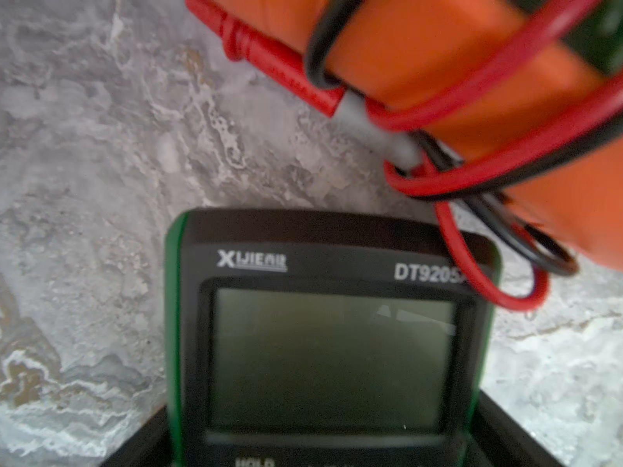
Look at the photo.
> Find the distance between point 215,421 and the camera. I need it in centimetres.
6.8 centimetres
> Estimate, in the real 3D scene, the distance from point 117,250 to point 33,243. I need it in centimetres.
2.3 centimetres
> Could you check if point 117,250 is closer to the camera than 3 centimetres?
no
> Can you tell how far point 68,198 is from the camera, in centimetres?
8.2 centimetres
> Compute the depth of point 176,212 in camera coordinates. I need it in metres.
0.083 metres
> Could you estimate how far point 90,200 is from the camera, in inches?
3.2 inches
